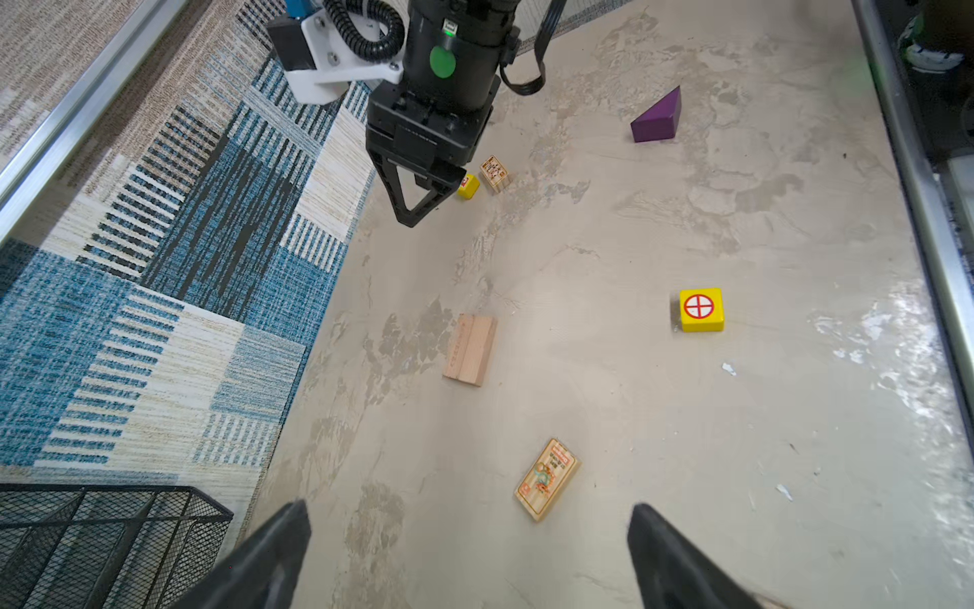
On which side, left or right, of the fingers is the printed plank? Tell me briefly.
Right, I think.
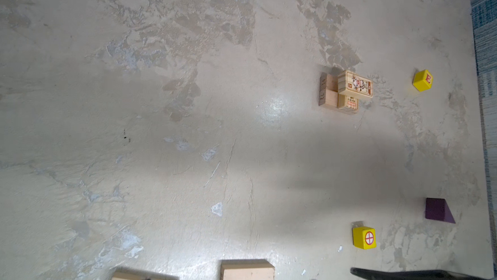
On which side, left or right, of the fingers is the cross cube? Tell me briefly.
Right, I think.
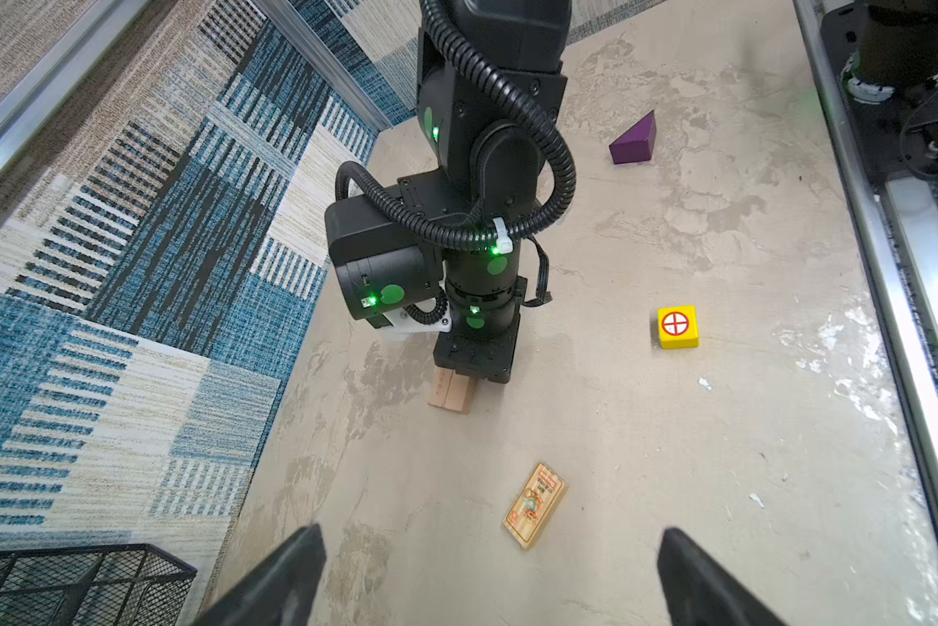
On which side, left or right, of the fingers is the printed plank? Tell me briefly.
Right, I think.
